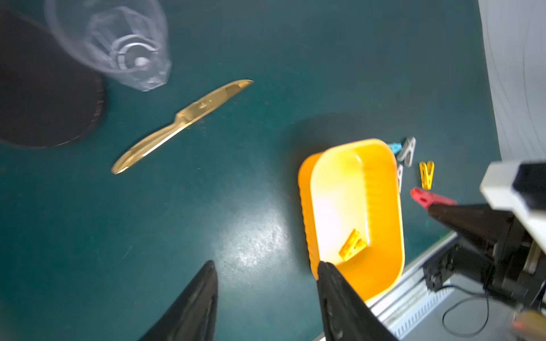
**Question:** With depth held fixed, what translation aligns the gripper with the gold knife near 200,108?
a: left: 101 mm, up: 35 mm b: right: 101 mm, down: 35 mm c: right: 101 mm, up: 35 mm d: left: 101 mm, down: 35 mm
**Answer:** a

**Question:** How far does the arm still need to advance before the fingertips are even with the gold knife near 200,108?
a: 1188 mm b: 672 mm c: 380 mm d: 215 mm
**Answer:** d

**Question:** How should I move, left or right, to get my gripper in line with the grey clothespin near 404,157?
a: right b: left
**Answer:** a

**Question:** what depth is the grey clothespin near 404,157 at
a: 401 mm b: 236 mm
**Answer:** a

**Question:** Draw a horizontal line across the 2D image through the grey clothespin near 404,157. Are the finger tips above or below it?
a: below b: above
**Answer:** a

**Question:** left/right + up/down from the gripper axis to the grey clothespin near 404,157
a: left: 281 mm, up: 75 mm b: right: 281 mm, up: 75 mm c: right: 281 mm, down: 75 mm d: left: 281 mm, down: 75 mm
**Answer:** c

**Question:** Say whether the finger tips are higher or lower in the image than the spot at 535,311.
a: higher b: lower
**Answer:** a

